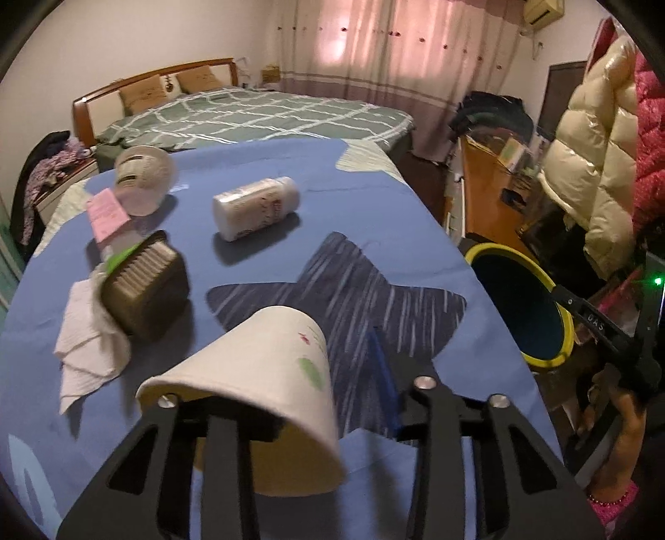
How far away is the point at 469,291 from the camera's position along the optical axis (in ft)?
0.758

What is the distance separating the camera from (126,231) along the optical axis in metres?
0.177

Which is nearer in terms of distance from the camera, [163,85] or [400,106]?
[163,85]

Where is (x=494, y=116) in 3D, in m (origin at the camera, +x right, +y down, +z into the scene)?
(1.417, -1.360, 1.556)

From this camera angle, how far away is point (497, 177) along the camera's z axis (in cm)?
107.2

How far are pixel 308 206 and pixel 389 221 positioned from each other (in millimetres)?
97

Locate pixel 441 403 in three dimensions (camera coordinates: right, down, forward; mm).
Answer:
(33, 39, 64)

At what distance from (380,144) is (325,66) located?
236.8cm

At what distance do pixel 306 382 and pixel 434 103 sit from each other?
3085 millimetres

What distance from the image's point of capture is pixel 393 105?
2.457 meters

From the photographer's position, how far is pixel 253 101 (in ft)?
5.867

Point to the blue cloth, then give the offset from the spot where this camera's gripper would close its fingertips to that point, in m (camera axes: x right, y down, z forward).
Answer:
(366,215), offset (0.043, -0.103, 0.165)

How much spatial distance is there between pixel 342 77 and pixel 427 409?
11.251 ft

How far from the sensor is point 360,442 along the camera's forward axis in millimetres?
133

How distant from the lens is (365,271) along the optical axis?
0.761 feet

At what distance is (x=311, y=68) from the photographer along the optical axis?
2477mm

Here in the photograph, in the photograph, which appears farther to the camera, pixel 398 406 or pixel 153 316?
pixel 153 316

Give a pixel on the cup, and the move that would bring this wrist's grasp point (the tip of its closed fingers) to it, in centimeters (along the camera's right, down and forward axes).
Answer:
[258, 395], offset (-2.0, 0.0, -6.6)

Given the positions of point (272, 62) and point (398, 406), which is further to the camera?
point (272, 62)
